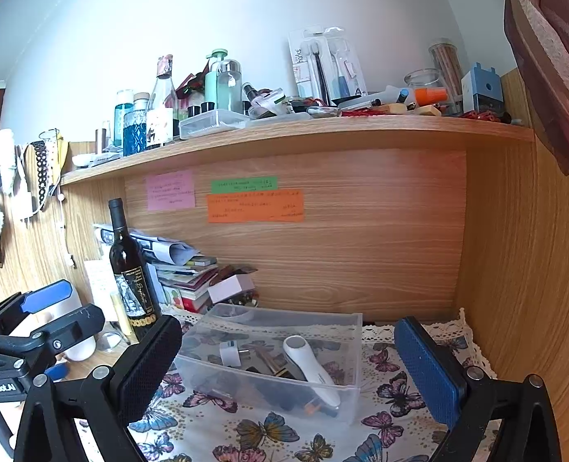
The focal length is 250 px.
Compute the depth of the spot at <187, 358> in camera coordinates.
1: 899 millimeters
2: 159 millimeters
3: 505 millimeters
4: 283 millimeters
4: 283 millimeters
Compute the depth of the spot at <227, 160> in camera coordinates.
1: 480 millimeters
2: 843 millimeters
1: 480 millimeters
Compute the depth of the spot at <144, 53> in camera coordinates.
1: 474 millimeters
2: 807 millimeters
1: 474 millimeters
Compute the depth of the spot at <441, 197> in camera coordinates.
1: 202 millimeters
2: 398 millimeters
2: 398 millimeters
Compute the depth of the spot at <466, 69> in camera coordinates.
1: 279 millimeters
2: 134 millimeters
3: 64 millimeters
1: 279 millimeters
